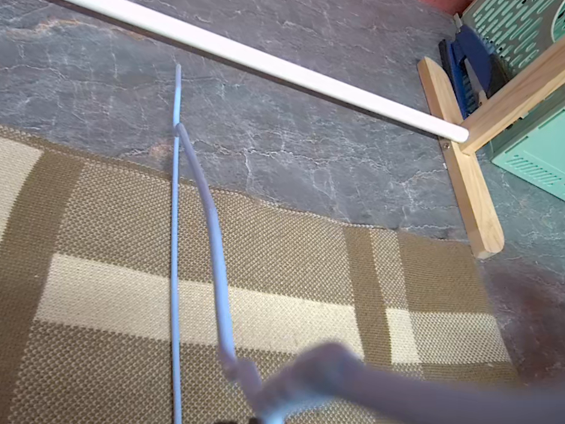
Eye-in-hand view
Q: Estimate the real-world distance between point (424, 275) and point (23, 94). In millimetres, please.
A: approximately 282 millimetres
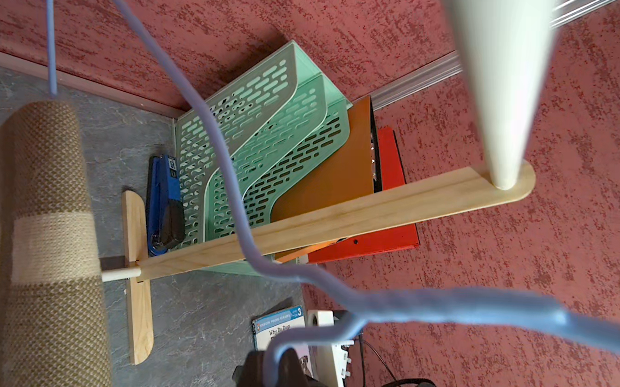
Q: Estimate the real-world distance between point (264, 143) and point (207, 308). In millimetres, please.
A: approximately 286 millimetres
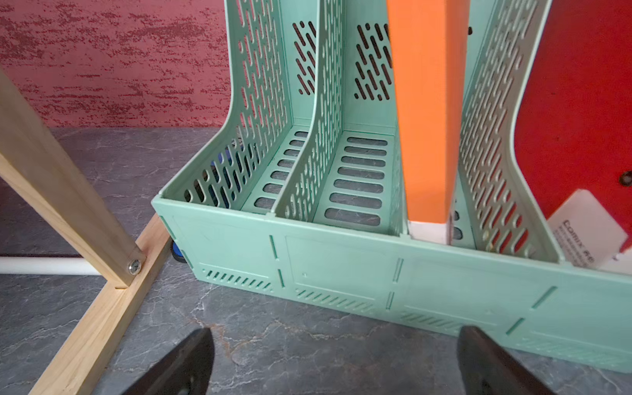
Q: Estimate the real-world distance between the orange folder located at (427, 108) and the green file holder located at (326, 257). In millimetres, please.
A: approximately 101 millimetres
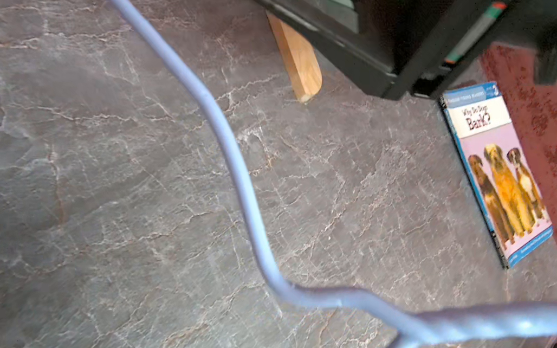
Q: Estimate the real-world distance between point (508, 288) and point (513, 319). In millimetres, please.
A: approximately 443 millimetres
